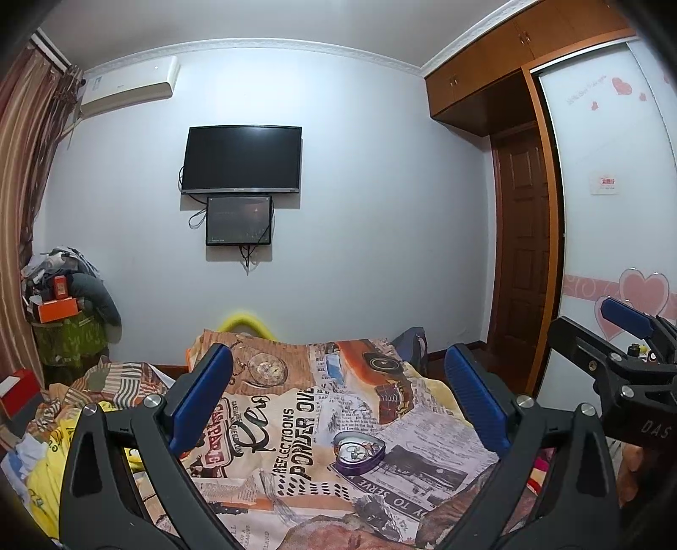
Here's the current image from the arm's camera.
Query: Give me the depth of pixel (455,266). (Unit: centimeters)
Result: The depth is 198.9 cm.
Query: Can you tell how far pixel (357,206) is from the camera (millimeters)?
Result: 1678 mm, roughly.
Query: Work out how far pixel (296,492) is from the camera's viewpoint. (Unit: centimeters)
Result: Close to 29.0 cm.
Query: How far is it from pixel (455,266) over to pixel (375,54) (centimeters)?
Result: My estimate is 188.4 cm.
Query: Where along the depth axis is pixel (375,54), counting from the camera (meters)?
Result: Its depth is about 1.533 m.
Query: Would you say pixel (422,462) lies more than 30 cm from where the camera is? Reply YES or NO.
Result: YES
